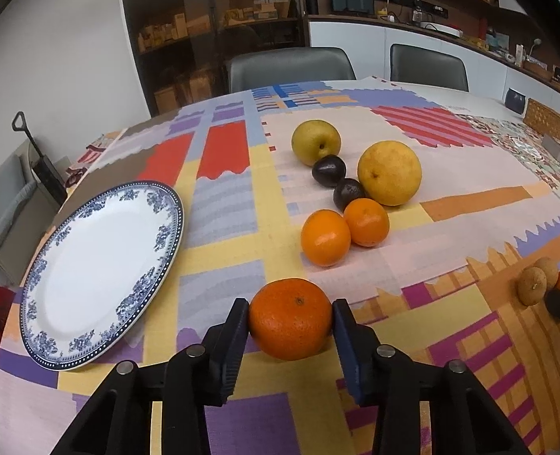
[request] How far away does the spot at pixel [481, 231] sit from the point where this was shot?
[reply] About 15.3 cm
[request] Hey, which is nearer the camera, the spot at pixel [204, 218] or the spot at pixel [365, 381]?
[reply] The spot at pixel [365, 381]
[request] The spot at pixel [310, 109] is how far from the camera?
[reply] About 38.0 cm
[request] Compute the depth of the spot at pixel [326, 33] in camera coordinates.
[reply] About 83.2 cm
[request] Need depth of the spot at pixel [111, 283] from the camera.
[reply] About 15.5 cm
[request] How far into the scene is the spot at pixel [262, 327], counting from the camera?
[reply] About 9.5 cm
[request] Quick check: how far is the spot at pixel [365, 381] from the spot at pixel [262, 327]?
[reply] About 4.8 cm
